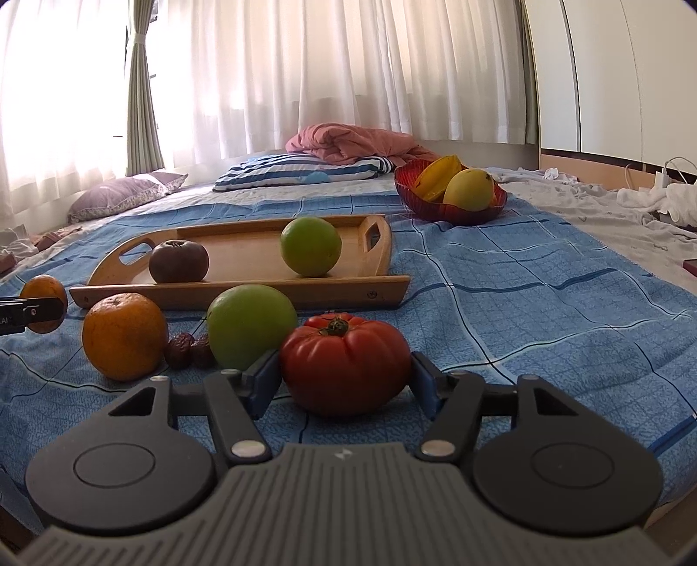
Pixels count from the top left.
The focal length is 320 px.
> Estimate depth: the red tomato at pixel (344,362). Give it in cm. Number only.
12.1
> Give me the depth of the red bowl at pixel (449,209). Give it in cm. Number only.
51.5
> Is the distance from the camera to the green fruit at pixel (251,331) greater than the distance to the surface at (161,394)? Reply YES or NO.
YES
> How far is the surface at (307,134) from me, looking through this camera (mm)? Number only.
1278
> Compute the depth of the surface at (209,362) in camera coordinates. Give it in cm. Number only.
20.0
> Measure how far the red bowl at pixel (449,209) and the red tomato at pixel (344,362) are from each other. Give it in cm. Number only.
45.4
